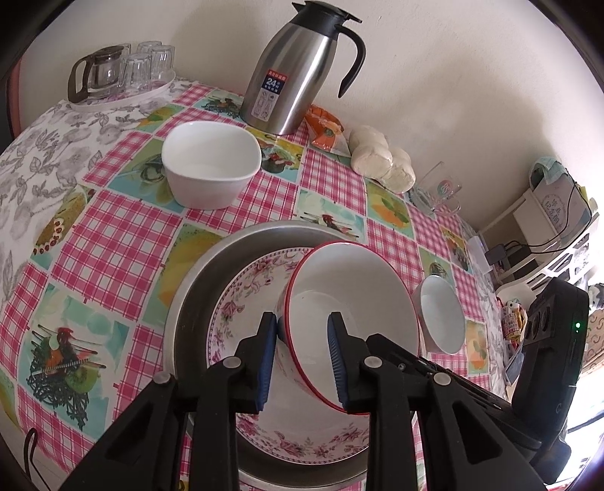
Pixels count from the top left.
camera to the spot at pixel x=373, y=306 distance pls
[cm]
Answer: Approximately 18.3cm
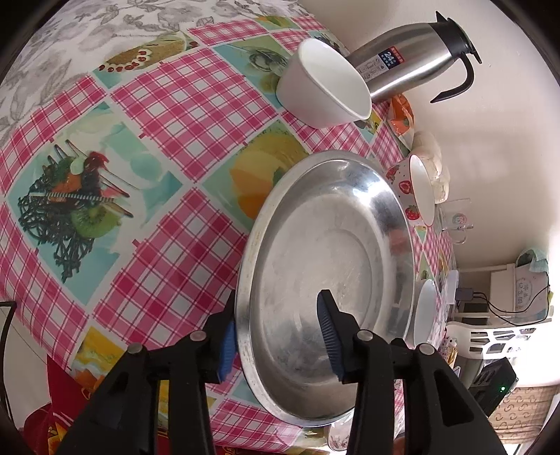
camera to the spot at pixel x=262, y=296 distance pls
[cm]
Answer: Approximately 14.4cm
